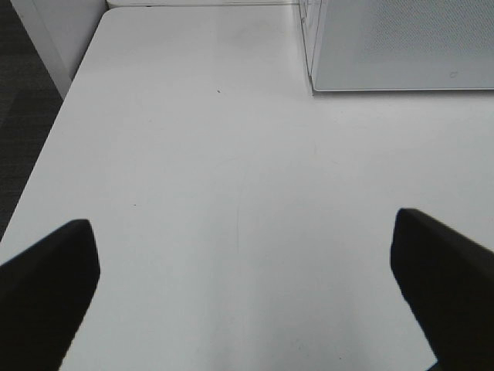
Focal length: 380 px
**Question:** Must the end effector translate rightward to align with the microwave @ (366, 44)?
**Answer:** yes

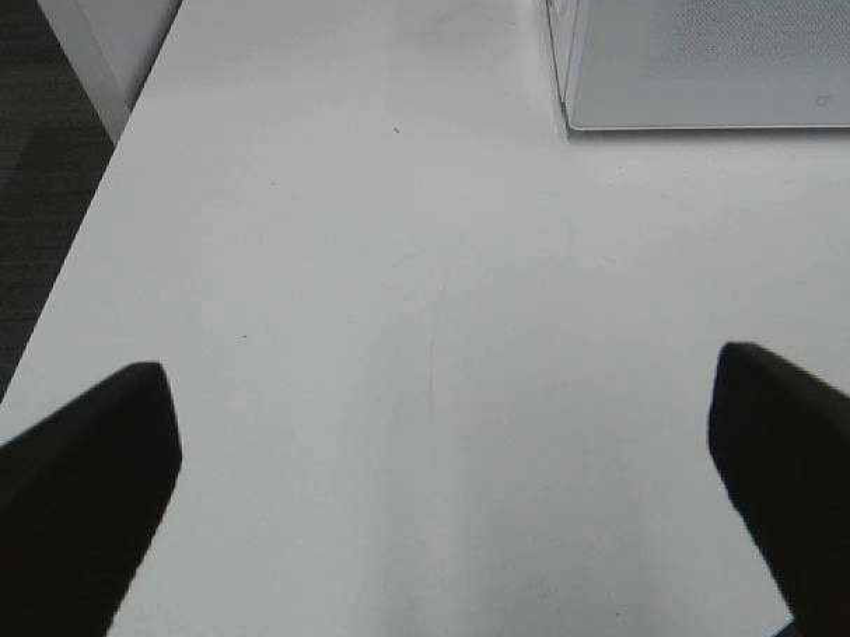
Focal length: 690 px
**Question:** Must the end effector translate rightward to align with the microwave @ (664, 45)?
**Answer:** yes

